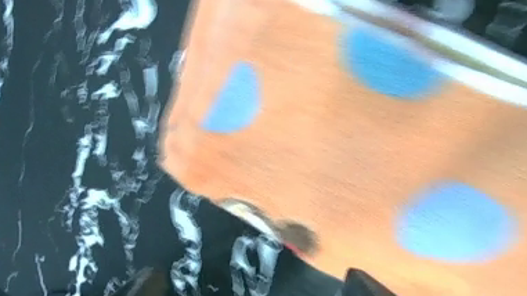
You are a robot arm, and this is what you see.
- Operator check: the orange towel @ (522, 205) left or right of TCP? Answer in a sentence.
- To grasp the orange towel, the jaws have to slide right.
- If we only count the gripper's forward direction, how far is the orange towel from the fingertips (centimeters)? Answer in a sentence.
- Counting only the direction the gripper points, the orange towel is ahead of the jaw tips by 6.2 cm.
